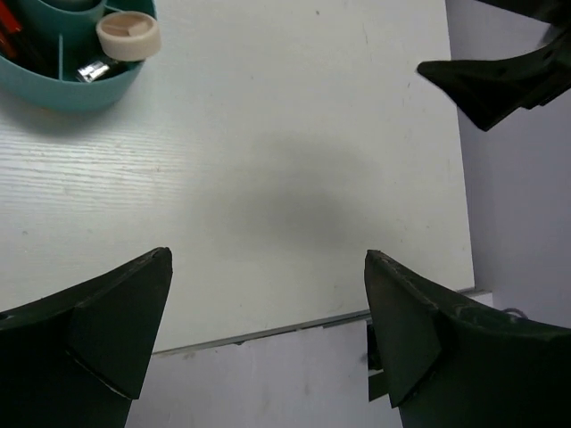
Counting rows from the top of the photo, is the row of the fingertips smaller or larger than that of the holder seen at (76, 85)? larger
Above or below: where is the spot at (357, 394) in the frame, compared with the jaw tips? below
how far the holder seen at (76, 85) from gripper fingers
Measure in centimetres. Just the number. 23.8
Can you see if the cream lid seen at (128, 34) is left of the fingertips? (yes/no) yes
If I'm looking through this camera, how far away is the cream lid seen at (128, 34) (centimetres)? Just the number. 28.5
